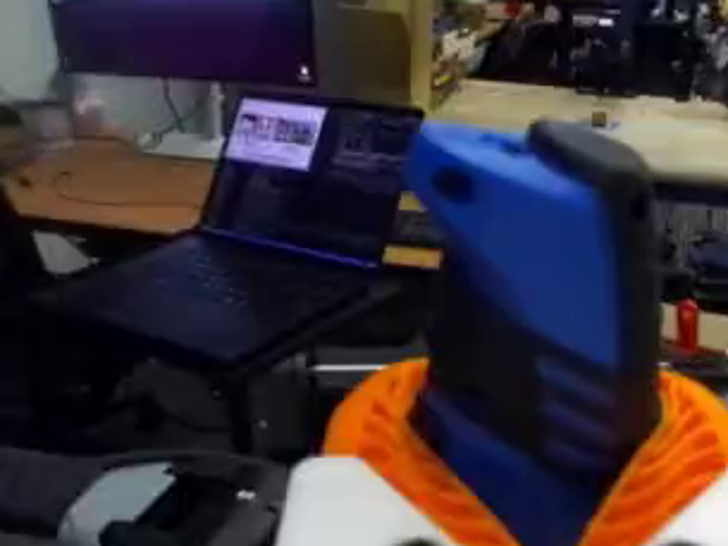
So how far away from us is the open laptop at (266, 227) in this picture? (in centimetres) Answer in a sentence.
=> From where the picture was taken, the open laptop at (266, 227) is about 116.0 cm away.
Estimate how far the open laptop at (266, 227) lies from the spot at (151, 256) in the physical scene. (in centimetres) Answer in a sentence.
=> The straight-line distance between the spot at (151, 256) and the open laptop at (266, 227) is 14.1 cm.
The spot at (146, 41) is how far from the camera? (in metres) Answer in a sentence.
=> Relative to the camera, the spot at (146, 41) sits at a depth of 2.010 m.
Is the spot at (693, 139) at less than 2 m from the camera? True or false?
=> false
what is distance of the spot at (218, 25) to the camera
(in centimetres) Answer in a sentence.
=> The spot at (218, 25) lies at roughly 194.5 cm from the camera.
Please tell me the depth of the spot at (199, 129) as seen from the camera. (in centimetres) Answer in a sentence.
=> The spot at (199, 129) has a depth from the camera of 216.6 cm.
